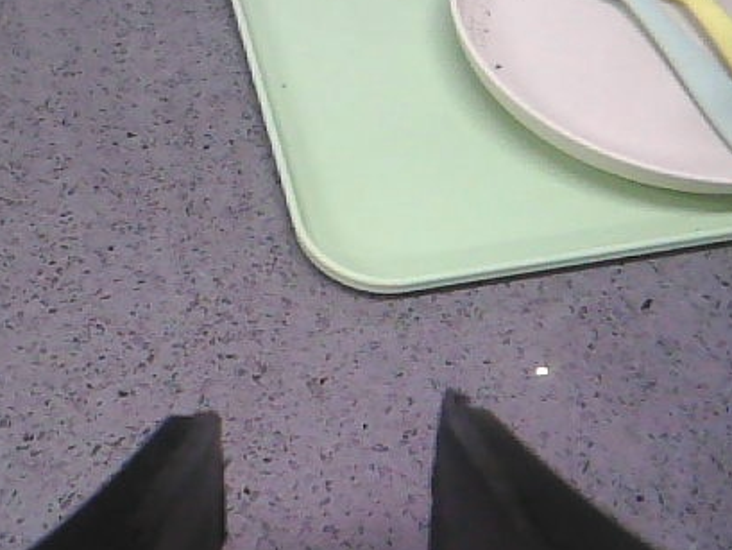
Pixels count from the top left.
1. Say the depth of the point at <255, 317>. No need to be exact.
The camera is 0.31 metres from the point at <255, 317>.
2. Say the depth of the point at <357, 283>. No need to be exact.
The camera is 0.31 metres from the point at <357, 283>.
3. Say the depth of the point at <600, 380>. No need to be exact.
The camera is 0.31 metres from the point at <600, 380>.
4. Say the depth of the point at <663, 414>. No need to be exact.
The camera is 0.31 metres from the point at <663, 414>.
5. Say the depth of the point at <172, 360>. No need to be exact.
The camera is 0.30 metres from the point at <172, 360>.
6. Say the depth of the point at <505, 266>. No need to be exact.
The camera is 0.32 metres from the point at <505, 266>.
